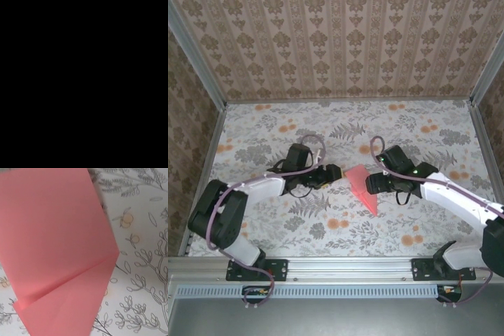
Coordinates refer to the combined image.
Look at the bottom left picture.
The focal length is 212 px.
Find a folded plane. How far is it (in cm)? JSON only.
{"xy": [42, 255], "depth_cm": 18.1}
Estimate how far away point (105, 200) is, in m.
0.195
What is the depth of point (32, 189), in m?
0.176
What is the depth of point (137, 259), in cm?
18.8
